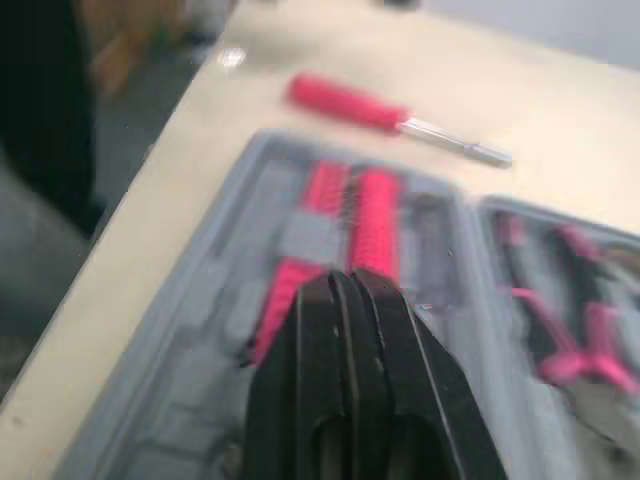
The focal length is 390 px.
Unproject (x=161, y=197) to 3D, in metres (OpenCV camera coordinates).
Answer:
(-0.076, -0.020, 0.186)

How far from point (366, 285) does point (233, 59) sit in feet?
0.969

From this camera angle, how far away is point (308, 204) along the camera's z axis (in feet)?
0.592

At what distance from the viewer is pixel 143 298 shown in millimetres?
145

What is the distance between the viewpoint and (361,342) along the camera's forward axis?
6.4 cm

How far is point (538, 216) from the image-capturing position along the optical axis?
0.715ft

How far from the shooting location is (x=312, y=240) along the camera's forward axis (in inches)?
6.39

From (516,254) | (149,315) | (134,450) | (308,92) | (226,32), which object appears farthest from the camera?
(226,32)

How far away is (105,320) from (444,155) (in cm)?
23.5

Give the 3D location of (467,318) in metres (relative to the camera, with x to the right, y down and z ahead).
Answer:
(0.058, 0.031, 0.154)

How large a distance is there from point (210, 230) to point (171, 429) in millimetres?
73

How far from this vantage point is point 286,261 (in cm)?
15.2

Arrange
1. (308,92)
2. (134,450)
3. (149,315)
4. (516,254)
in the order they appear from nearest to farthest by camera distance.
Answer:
(134,450)
(149,315)
(516,254)
(308,92)

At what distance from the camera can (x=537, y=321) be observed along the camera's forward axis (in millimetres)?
162

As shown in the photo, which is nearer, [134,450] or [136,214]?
[134,450]

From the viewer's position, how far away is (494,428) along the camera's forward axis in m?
0.122

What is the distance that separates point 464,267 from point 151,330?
12.8cm

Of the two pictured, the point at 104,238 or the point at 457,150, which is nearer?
the point at 104,238

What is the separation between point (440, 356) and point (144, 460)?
8.7 cm

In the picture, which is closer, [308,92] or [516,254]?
[516,254]

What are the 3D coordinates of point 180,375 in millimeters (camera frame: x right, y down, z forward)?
(-43, 42, 121)

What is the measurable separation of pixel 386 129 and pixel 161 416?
0.233m

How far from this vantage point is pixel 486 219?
0.211m
